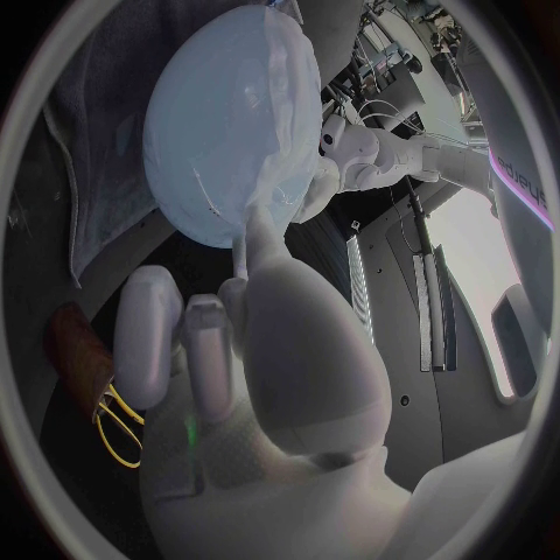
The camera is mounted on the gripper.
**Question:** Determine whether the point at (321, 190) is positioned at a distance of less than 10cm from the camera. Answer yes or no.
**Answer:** No.

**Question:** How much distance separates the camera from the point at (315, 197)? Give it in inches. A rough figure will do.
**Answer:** 10

